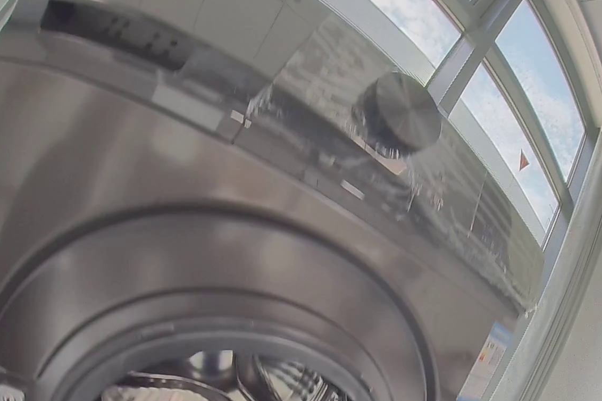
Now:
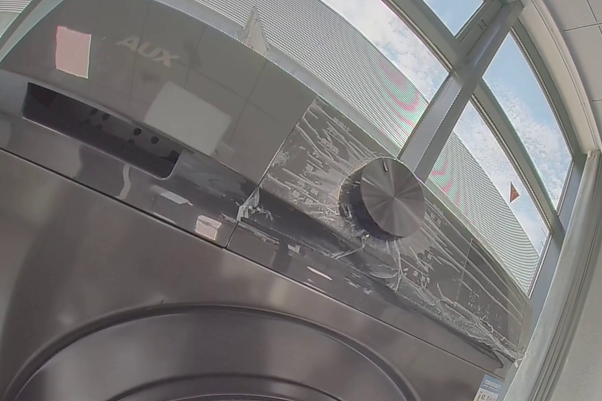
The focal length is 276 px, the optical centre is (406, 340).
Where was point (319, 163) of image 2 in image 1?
[334, 69]
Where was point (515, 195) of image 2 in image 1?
[525, 165]
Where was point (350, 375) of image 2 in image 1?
[357, 302]
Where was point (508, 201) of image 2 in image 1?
[516, 174]
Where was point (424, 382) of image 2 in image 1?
[434, 318]
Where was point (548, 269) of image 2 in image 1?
[555, 242]
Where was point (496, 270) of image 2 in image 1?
[511, 211]
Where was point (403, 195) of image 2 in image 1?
[419, 109]
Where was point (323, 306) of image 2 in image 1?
[331, 217]
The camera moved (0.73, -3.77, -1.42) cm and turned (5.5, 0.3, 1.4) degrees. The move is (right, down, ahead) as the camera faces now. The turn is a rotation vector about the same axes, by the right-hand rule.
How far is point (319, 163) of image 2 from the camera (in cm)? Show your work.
Same point in image 1: (334, 69)
Lens distortion: too large to triangulate
Depth by eye ~ 15.0 cm
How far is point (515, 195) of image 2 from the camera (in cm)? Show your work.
Same point in image 1: (525, 165)
Lens distortion: too large to triangulate
Depth by eye ~ 153.5 cm
